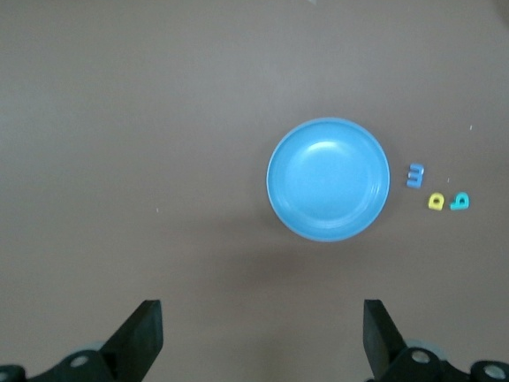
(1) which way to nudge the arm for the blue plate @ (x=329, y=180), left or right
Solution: Right, that's it.
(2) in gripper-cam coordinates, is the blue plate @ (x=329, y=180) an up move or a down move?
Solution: It has to go up to point at the blue plate @ (x=329, y=180).
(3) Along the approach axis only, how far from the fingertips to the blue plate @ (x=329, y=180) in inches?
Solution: 16 inches in the pointing direction.
